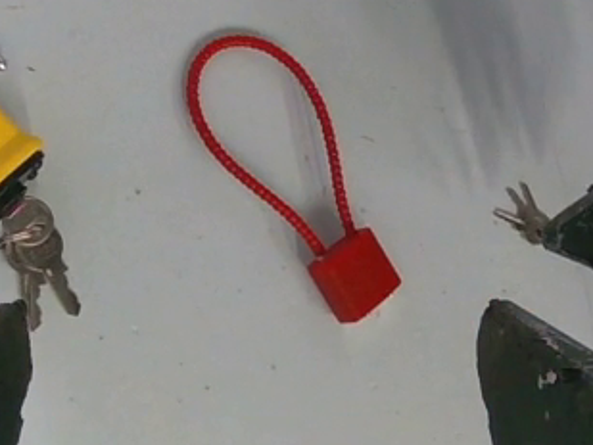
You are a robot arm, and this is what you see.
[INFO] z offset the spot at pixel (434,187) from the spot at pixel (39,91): 3.4 in.
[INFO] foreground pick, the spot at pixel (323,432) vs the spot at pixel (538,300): The spot at pixel (323,432).
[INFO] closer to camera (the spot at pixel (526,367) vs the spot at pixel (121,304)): The spot at pixel (526,367).
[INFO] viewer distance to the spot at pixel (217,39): 14.6 in.
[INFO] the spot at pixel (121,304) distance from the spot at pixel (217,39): 5.0 in.
